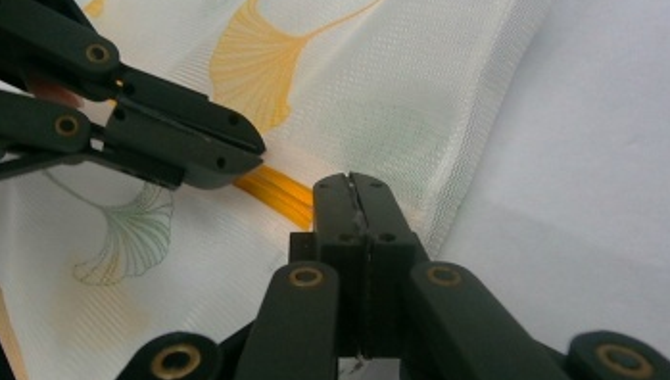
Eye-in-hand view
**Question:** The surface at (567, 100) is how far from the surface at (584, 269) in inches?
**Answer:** Around 1.5 in

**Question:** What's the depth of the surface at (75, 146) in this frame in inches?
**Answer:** Around 3.6 in

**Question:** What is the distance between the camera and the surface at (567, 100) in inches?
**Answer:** Around 3.8 in

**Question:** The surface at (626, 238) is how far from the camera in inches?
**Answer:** Around 3.3 in

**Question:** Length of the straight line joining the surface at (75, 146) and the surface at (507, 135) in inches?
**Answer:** Around 3.9 in

